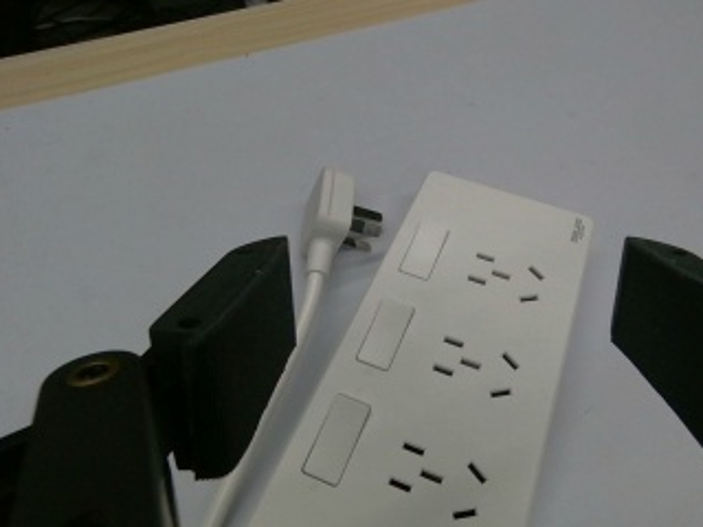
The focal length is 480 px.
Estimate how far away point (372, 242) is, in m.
0.248
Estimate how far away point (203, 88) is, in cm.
31.1
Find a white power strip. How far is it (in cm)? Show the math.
Position in the image: (416, 451)
Edges: (342, 346), (552, 410)
Apparent size = sqrt((552 - 342)**2 + (410 - 346)**2) = 220 px
Physical size ~ 8.4 cm
Distance = focal length * physical size / apparent size = 480 * 8.4 / 220 = 18.3 cm
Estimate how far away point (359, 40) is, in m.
0.343
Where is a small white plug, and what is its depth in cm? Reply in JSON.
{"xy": [337, 225], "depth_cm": 21.5}
